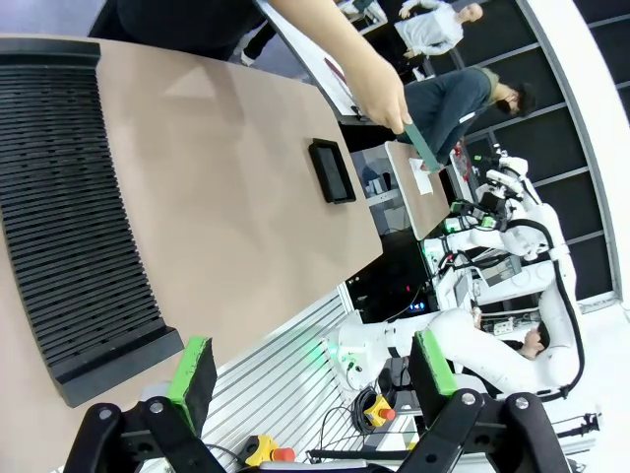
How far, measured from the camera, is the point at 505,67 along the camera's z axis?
12.100 feet

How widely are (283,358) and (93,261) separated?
23.30 inches

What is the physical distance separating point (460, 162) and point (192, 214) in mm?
4244

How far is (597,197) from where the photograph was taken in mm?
3554

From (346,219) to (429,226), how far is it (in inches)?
52.69

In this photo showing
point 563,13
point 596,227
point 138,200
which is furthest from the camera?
point 596,227

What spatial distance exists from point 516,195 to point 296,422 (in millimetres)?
841

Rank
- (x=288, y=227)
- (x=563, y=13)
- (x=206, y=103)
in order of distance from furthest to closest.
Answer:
(x=563, y=13), (x=288, y=227), (x=206, y=103)

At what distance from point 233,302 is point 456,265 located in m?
1.84

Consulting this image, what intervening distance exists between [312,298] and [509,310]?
4.80 m

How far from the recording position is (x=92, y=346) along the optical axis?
351 millimetres

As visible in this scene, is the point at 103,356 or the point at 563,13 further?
the point at 563,13

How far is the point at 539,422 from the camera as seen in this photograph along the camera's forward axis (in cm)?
8.4

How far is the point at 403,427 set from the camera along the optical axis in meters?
1.19

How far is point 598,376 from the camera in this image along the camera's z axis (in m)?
2.61

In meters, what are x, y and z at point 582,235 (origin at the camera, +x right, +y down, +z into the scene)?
(3.539, -0.090, 3.787)

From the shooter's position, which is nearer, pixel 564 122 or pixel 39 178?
pixel 39 178

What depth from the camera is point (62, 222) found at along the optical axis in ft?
1.19

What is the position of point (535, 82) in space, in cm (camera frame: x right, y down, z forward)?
(277.2, -199.5, 354.8)

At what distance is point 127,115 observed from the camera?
500mm

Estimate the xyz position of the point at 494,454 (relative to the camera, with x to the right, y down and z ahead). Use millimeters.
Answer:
(62, 73, 97)

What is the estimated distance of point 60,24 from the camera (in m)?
1.11

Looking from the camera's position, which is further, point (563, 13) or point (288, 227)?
point (563, 13)
